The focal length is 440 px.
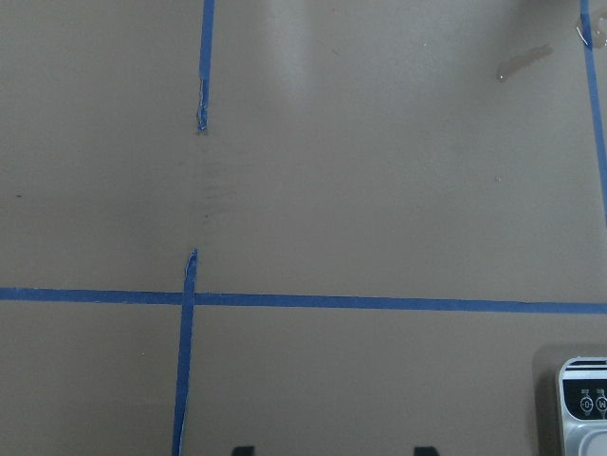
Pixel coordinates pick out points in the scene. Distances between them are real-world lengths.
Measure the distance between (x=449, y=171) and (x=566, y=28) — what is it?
0.22 metres

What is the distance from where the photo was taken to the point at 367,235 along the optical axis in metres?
0.40

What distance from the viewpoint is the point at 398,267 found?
1.296ft

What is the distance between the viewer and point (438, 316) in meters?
0.39

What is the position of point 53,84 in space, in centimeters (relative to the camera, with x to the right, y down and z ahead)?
(-21.9, -12.8, 38.5)

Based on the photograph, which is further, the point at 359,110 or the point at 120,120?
the point at 359,110

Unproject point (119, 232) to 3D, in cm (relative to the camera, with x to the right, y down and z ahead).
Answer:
(-15.4, 0.1, 37.0)

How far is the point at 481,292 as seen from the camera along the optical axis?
1.314ft

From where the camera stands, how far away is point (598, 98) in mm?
456

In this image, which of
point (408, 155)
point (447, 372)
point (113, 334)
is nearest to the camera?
point (113, 334)

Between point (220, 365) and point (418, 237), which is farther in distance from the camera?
point (418, 237)

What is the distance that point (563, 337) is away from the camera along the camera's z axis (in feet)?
1.32

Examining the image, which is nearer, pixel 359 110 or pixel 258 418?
pixel 258 418

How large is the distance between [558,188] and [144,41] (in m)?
0.42

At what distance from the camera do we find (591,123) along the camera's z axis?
45.0 cm

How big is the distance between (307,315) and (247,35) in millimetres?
267

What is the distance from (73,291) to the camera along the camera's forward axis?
35.6 centimetres

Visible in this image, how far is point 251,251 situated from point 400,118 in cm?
19.1

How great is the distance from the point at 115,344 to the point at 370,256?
0.736 ft

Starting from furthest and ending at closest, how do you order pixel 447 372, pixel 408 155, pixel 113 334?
1. pixel 408 155
2. pixel 447 372
3. pixel 113 334

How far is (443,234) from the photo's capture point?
0.41 metres

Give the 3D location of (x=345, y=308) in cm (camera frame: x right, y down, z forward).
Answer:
(3.6, 6.7, 38.2)

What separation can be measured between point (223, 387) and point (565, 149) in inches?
15.58
